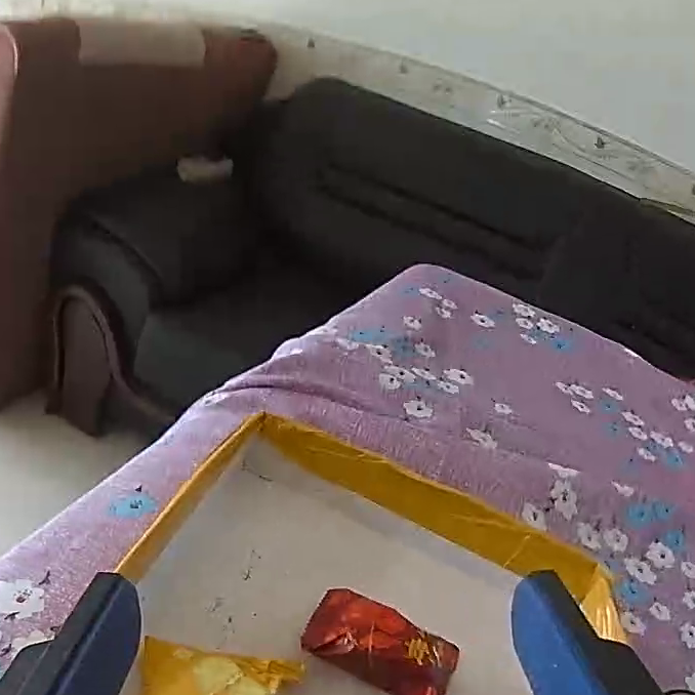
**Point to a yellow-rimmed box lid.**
(438, 502)

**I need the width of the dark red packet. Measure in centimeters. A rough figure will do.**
Approx. 3 centimeters

